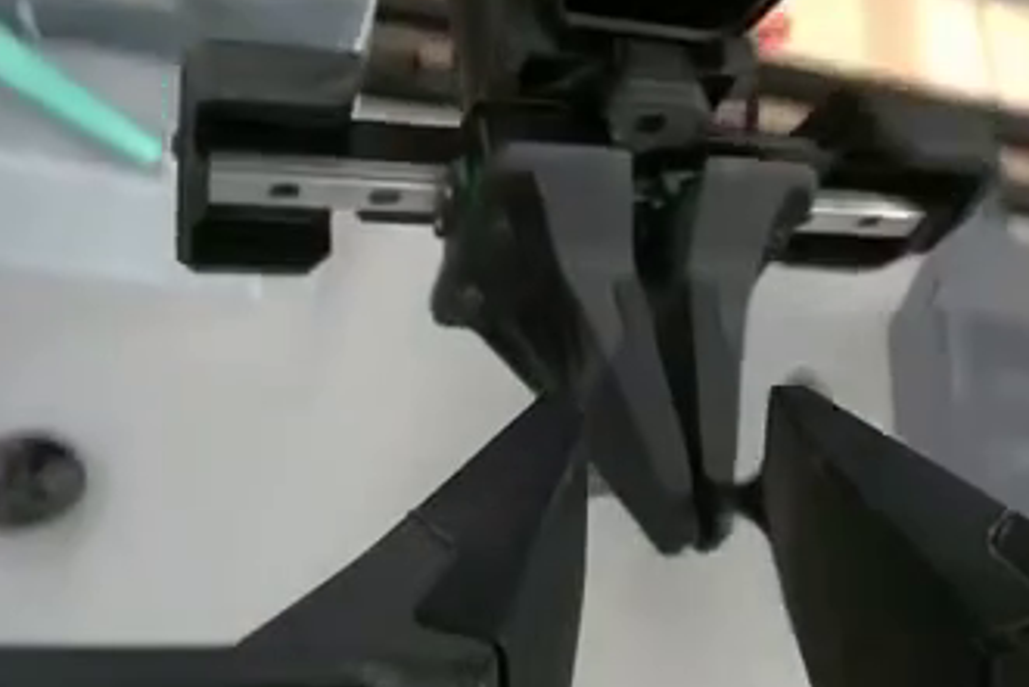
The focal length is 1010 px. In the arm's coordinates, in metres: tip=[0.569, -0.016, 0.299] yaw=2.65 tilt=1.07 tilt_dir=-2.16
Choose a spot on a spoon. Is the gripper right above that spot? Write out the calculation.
Spoon: at (20, 480)
Where the gripper would land: below the image
Gap right in the image: about -0.182 m
Gap up in the image: about 0.122 m
Image right, in the arm's axes = (cos(yaw), sin(yaw)) = (cos(2.65), sin(2.65)) = (-0.882, 0.472)
Image up, in the arm's axes = (-sin(yaw), cos(yaw)) = (-0.472, -0.882)
Move = gap right * image right + gap up * image up = -0.182 * (-0.882, 0.472) + 0.122 * (-0.472, -0.882) = (0.103, -0.194) m
Target = tip + move = (0.569, -0.016) + (0.103, -0.194) = (0.672, -0.210) m
Distance to move = sqrt(0.103^2 + (-0.194)^2) = 0.220 m
Lined up (within 0.02 m)? 0.220 >= 0.02, so no
